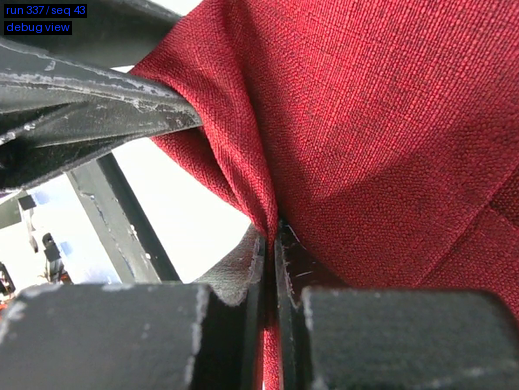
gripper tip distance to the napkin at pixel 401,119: 3.0 inches
